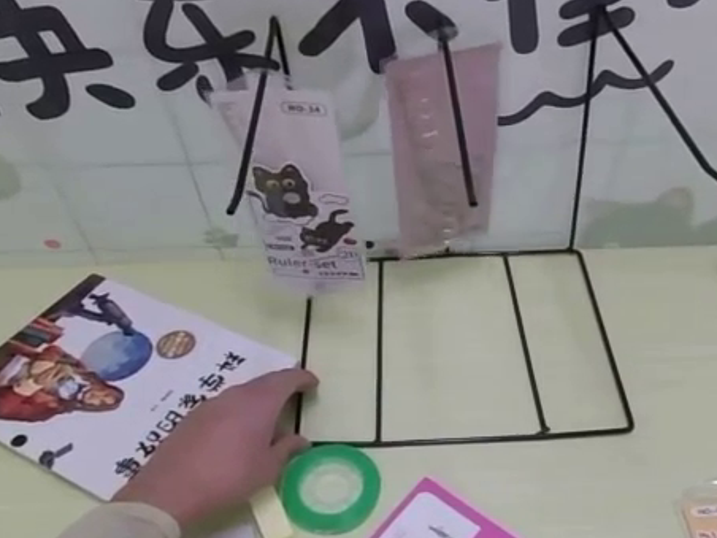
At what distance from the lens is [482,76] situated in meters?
0.497

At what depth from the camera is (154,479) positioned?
0.447 meters

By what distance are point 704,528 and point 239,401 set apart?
322 mm

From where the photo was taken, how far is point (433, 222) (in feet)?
1.985

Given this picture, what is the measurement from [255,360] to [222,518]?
13.9 centimetres

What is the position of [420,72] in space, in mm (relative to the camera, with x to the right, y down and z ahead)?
(42, -149, 493)

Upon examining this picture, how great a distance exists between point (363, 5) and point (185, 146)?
0.194 metres

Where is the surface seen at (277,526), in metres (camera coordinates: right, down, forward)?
(-0.053, 0.190, 0.519)

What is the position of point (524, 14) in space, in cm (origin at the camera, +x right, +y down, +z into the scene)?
(11.3, -19.1, 48.0)

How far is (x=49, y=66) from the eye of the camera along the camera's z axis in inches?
20.90

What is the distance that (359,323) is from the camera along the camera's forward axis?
64.3 centimetres

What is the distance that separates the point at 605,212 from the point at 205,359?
37.4 cm

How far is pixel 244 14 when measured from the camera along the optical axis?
1.612 ft

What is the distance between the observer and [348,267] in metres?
0.568

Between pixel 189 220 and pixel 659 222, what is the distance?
0.425 m

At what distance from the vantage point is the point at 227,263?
708 mm

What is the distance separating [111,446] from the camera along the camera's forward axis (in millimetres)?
566
